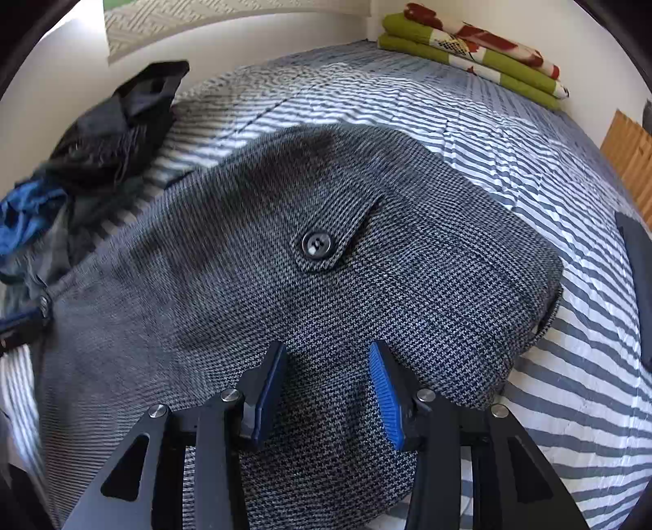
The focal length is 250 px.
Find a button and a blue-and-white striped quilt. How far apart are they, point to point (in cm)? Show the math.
Button: at (318, 245), depth ≈ 13.3 cm
Blue-and-white striped quilt: at (485, 140), depth ≈ 24.6 cm
Gap across the image ≈ 27.2 cm
Depth gap = 24.6 − 13.3 = 11.3 cm
Total distance = √(gap across the image² + depth gap²) = √(27.2² + 11.3²) = 29.5 cm
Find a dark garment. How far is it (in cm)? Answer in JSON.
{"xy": [426, 266], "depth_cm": 12.3}
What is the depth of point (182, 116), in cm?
33.3
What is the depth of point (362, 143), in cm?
14.7
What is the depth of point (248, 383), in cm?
8.3
